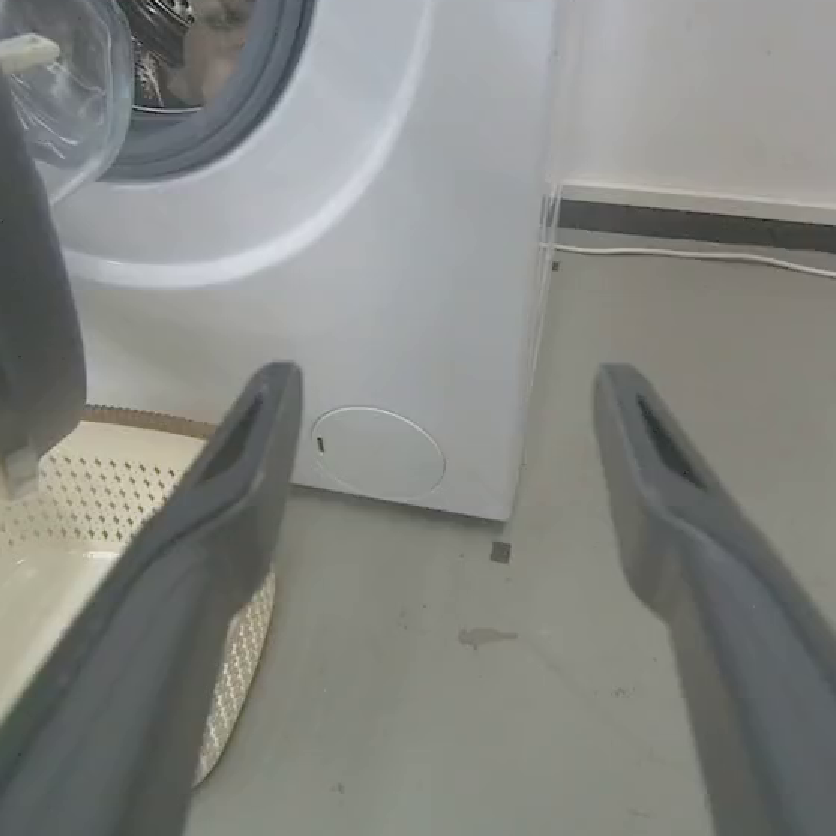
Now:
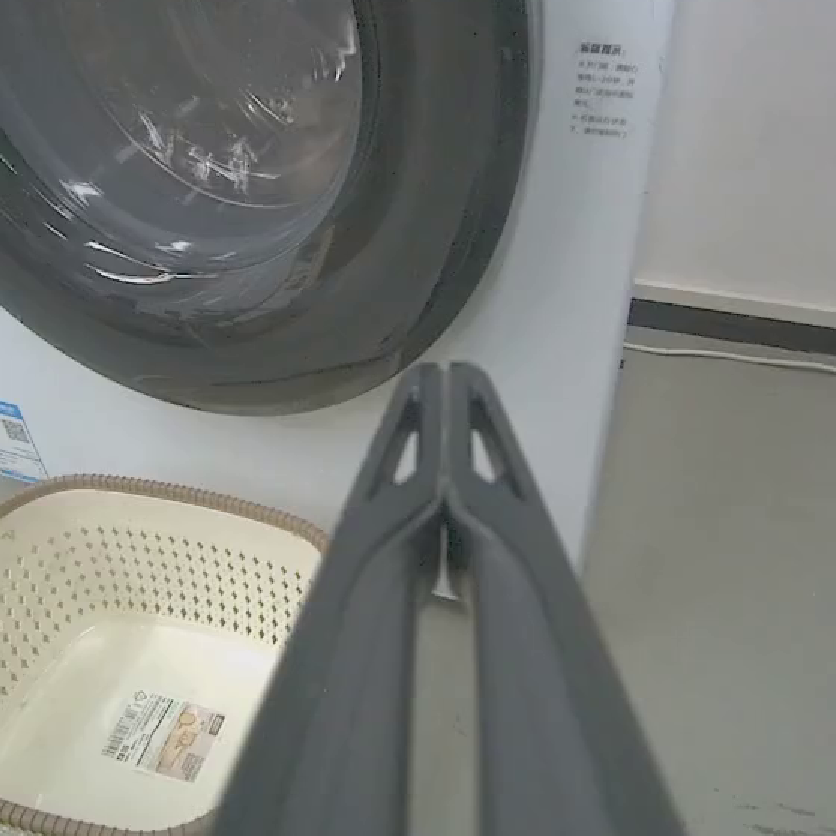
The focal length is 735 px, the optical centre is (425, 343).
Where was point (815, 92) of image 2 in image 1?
out of view
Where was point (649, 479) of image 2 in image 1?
[585, 375]
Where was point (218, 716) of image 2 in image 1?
hidden
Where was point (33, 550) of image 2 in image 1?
out of view
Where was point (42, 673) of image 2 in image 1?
out of view
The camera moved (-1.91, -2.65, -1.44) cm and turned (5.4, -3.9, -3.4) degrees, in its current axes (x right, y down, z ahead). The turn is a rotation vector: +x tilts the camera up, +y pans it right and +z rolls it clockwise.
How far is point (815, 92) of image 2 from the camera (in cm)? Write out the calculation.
Same point in image 1: out of view, so can't triangulate
Estimated depth ≈ 81.8 cm
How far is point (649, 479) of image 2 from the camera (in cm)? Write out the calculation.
Same point in image 1: (585, 375)
Lens distortion: small
Corrected for the turn = (585, 375) rotated by (-5.4, 3.9, 3.4) degrees = (636, 457)
Shift in y = 457 − 479 = -22 px
Pixels from centre = 457 − 343 = 114 px
Depth = (focal length × move down − pixels from centre × move ahead) ÷ shift = (735 × (-2.65) − 114 × (-1.44)) ÷ (-22) = (-1947.75 − (-164.16)) ÷ (-22) = -1783.59 ÷ (-22) = 81.1 cm
